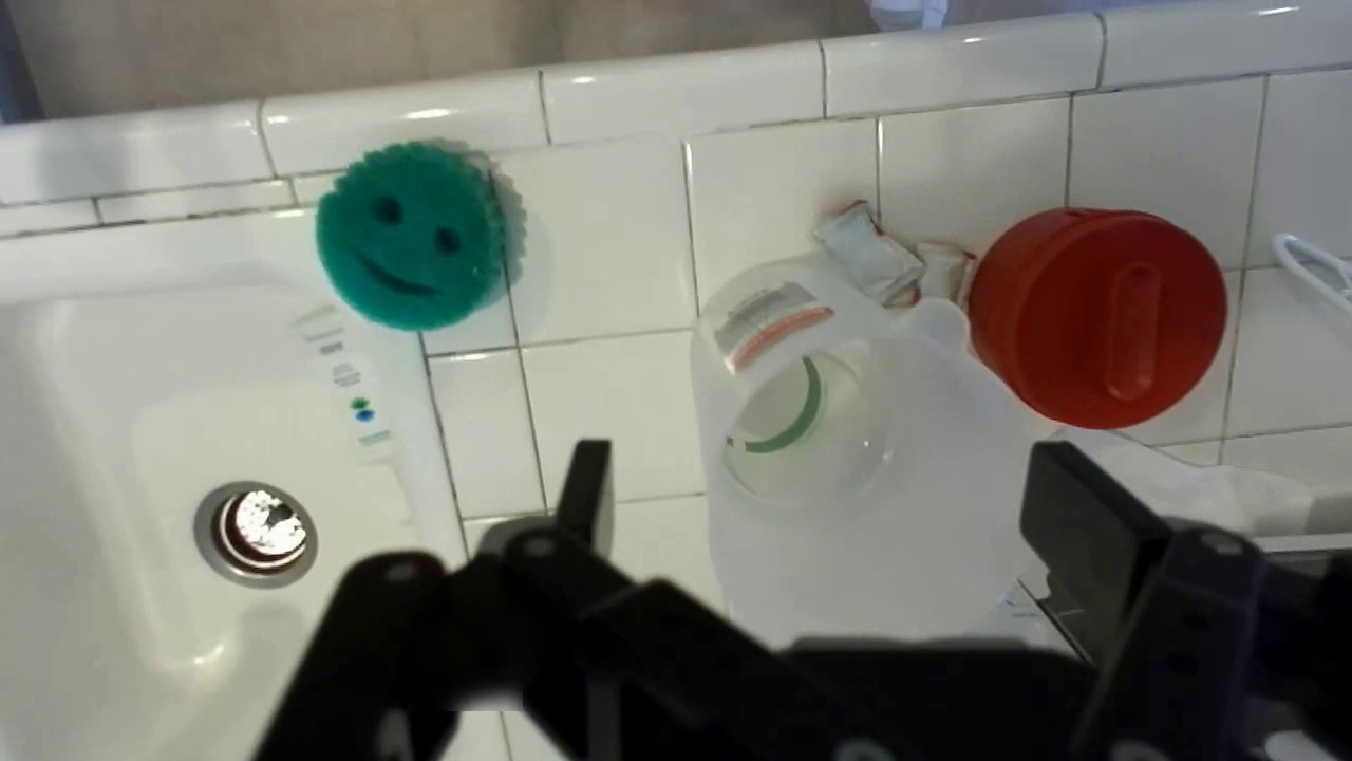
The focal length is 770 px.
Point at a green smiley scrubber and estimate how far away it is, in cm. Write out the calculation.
Position in the image: (412, 235)
Edge pixels: (385, 147), (438, 329)
Size in the image = √((438 - 385)² + (329 - 147)²) = 190 px
Physical size ≈ 9.7 cm
Distance from the camera = focal length · physical size / size in the image = 770 · 9.7 / 190 = 39.3 cm
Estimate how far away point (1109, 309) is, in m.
0.40
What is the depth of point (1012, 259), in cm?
43.4
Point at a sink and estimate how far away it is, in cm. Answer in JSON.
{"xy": [107, 444], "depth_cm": 67.9}
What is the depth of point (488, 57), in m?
1.28
